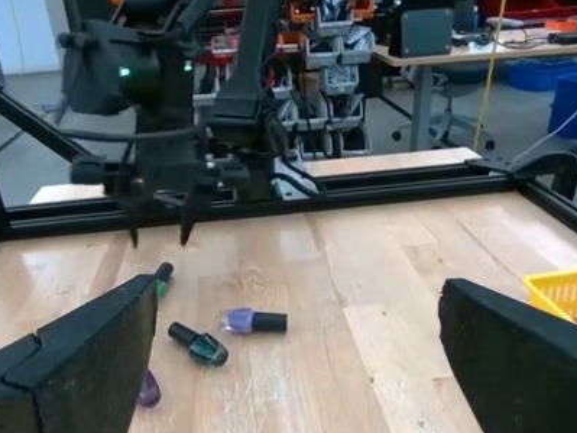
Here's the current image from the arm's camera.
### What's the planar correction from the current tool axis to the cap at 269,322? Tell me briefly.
Go 0.008m right and 0.186m down.

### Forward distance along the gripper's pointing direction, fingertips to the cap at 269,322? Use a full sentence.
The forward offset of the cap at 269,322 from the gripper's fingertips along the gripper's axis is 0.267m.

